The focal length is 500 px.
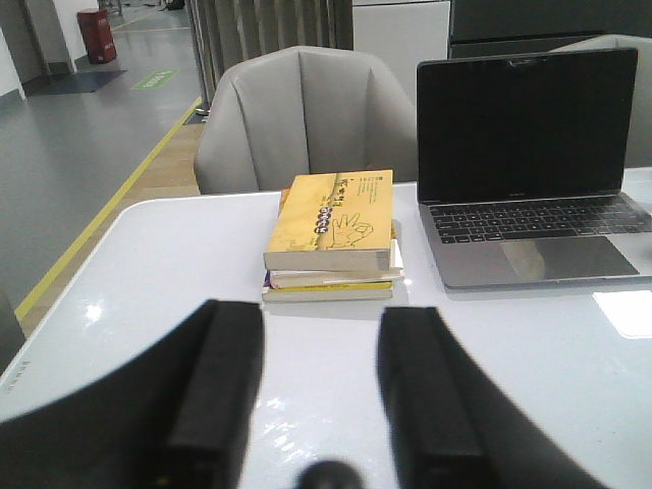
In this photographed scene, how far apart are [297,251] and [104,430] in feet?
1.638

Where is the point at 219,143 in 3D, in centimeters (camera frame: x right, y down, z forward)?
(-21.5, -15.8, 100.5)

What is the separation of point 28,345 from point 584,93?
772mm

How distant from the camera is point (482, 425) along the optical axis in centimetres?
7.7

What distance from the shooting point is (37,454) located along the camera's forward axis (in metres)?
0.061

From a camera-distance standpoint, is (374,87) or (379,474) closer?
(379,474)

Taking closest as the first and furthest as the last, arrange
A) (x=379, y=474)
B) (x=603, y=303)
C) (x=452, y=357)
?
(x=452, y=357) → (x=379, y=474) → (x=603, y=303)

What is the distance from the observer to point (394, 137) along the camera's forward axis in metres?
1.021

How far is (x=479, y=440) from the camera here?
0.073 meters

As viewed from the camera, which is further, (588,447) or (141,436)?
(588,447)

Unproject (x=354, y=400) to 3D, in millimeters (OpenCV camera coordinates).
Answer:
(25, 164, 460)

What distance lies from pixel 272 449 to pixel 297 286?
20.0cm

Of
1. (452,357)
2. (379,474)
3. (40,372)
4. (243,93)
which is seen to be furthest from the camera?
(243,93)

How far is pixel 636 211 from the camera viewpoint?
0.694 m

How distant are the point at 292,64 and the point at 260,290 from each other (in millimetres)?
625

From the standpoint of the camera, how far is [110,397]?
76 mm

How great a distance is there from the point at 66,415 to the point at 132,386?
0.035 feet

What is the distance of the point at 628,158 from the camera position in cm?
96.5

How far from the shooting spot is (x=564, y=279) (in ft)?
1.894

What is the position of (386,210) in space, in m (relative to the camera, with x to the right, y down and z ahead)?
(0.075, -0.014, 0.622)

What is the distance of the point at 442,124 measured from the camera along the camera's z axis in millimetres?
719

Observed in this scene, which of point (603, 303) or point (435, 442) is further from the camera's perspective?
point (603, 303)

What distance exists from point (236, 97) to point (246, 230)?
409mm
